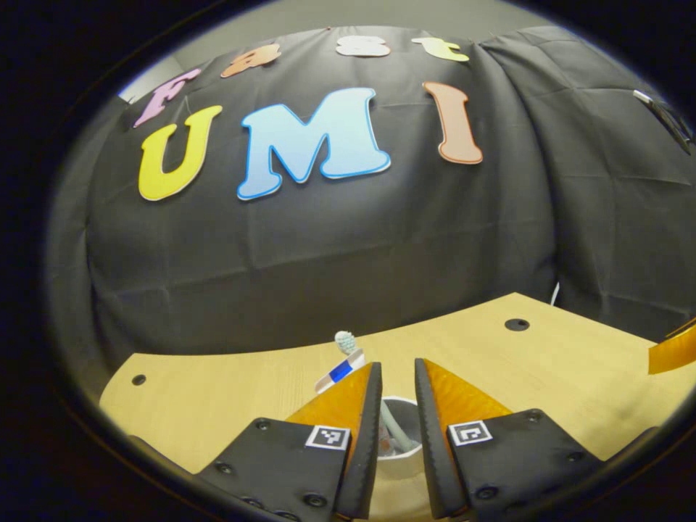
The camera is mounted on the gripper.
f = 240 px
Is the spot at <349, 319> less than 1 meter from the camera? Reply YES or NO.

YES

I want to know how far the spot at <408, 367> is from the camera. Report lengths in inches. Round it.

14 inches

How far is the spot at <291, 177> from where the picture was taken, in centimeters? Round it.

60 centimeters

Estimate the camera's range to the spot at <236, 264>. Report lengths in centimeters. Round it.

59 centimeters

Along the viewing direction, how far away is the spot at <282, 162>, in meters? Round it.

0.60 meters

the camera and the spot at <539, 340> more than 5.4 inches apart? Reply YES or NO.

YES

